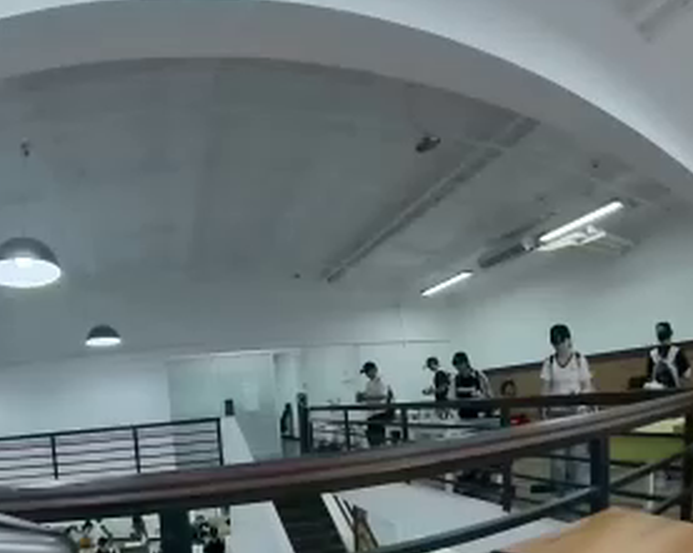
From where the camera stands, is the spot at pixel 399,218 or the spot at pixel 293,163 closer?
the spot at pixel 293,163
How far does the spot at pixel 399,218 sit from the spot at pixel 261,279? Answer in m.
roughly 2.34m
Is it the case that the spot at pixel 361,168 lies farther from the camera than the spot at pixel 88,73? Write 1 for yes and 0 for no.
1
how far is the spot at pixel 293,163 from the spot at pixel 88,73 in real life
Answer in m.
roughly 2.17m
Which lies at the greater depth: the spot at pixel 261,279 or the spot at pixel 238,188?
the spot at pixel 261,279
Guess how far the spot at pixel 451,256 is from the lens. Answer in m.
roughly 6.95m
